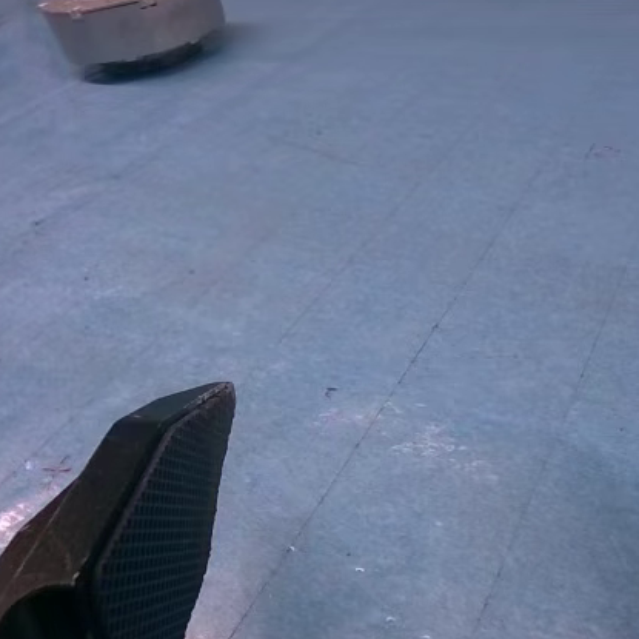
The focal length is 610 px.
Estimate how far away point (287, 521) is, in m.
0.125
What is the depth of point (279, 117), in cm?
26.7
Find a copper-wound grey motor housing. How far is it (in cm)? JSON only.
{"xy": [119, 14], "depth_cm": 30.2}
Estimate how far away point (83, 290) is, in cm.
19.2
